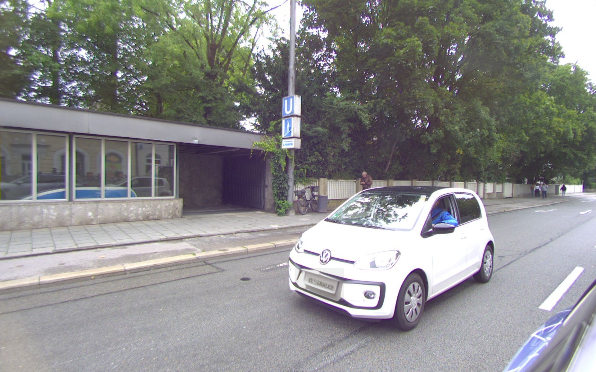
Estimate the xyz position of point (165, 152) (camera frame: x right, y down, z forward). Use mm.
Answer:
(-5695, -1300, 13713)

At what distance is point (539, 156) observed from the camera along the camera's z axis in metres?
38.3

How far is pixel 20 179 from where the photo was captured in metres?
10.6

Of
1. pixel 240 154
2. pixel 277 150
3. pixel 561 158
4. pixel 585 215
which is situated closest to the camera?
pixel 277 150

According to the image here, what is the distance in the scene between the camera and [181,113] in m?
12.9

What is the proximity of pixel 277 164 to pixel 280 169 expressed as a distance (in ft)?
0.74

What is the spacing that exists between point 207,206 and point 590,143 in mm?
46717

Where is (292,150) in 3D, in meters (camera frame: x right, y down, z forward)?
(-0.07, -1.21, 12.04)

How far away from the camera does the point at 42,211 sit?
7.90 m

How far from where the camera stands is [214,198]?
1526 centimetres

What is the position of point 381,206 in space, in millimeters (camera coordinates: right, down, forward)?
(1477, 393, 5207)

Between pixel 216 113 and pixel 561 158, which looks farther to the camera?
pixel 561 158

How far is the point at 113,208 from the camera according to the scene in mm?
8921

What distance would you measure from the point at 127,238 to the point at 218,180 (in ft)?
27.5

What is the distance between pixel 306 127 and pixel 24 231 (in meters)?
9.32

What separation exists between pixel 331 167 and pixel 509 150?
74.3 ft

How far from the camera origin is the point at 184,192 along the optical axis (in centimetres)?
1429

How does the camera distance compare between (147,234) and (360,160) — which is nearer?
(147,234)

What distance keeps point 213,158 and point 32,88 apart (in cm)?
745

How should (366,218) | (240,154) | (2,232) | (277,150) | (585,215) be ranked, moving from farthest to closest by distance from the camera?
(585,215) > (240,154) > (277,150) > (2,232) > (366,218)

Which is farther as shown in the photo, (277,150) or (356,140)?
(356,140)

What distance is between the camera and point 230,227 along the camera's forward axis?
29.7 feet

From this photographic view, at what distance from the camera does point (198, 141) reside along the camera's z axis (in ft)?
32.8
